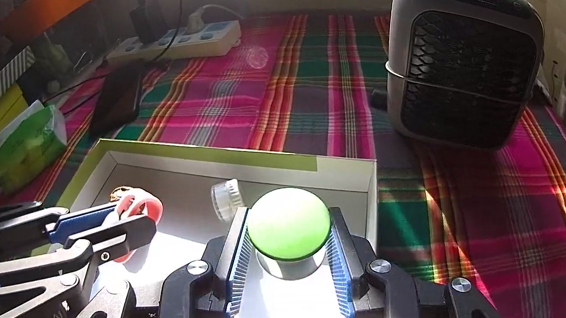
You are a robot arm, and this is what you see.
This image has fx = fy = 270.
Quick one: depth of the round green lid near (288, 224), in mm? Roughly 103 mm.
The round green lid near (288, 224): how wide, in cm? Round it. About 3 cm.
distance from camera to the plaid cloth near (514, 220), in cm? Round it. The plaid cloth near (514, 220) sits about 15 cm away.
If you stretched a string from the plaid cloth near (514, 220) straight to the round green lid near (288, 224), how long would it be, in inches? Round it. I get 7 in.
